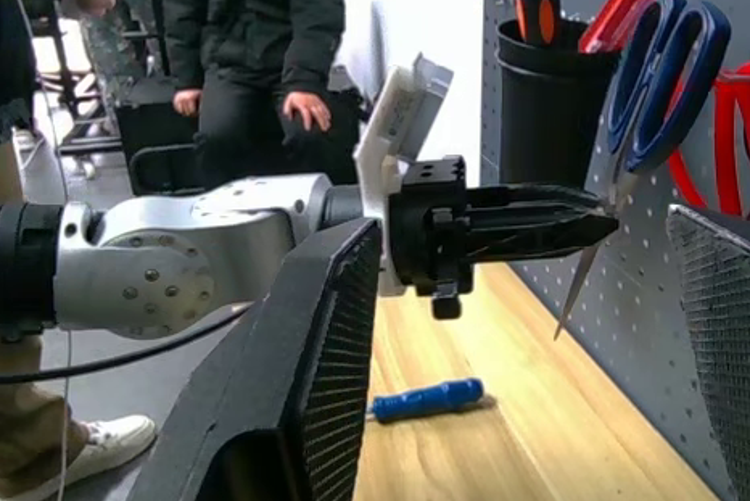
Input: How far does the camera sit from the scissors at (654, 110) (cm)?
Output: 25.9 centimetres
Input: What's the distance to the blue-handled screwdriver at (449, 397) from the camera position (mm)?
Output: 494 millimetres
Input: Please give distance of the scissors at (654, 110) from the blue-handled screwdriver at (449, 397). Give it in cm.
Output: 31.7 centimetres
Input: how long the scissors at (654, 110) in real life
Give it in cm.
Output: 9.8 centimetres
